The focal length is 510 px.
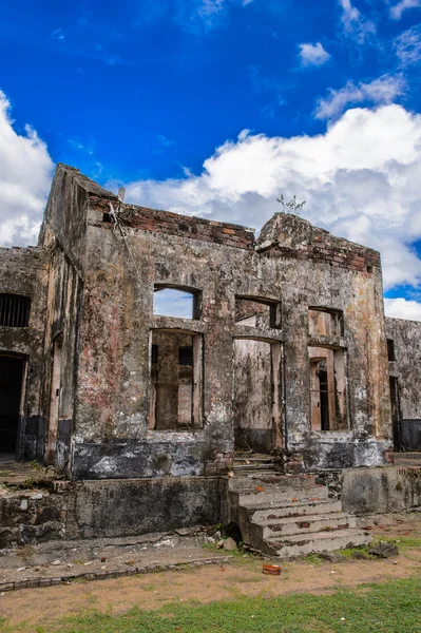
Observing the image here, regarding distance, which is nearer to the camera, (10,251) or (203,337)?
(203,337)

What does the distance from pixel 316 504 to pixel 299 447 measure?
67.6 inches

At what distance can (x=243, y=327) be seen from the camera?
34.1 ft

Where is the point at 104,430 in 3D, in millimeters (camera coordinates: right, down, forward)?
(-1814, 1969, 8789)

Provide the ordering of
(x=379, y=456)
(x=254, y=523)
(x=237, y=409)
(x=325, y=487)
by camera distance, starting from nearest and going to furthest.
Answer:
(x=254, y=523) → (x=325, y=487) → (x=379, y=456) → (x=237, y=409)

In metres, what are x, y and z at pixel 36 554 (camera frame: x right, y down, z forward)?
(-2.66, 3.64, 7.82)

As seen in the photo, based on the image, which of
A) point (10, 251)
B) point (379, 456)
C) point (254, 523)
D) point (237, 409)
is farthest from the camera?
point (237, 409)

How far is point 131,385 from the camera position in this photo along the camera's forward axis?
29.9 feet

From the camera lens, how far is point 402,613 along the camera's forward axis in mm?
5660

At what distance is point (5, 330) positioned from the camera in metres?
13.0

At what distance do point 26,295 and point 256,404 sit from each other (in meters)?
7.36

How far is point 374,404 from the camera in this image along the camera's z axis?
458 inches

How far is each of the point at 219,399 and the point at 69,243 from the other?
446 centimetres

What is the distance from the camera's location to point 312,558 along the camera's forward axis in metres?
7.80

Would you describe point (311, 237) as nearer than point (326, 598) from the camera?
No

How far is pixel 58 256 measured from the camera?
12.6m

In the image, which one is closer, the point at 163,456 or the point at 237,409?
the point at 163,456

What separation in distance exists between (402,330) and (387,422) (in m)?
8.59

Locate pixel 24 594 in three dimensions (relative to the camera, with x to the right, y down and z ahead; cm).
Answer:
(-233, 349, 641)

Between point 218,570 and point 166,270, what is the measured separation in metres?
5.28

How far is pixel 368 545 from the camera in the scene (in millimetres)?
8500

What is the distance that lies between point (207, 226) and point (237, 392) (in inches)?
303

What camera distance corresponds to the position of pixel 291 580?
682 centimetres
